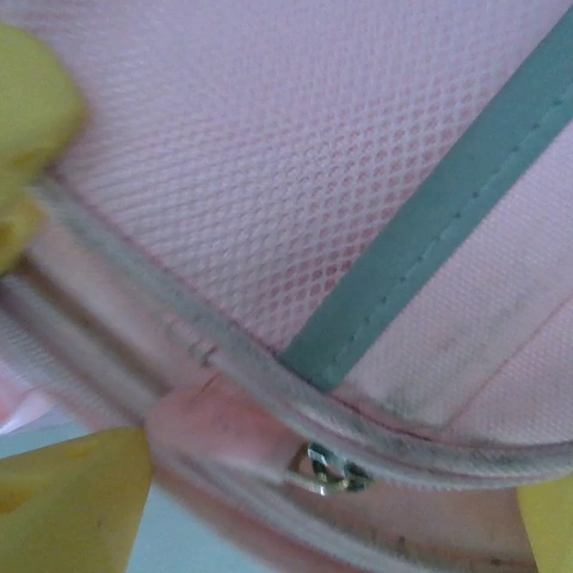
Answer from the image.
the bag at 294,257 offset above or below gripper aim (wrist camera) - up 0.041 m
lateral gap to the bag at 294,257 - left 0.007 m
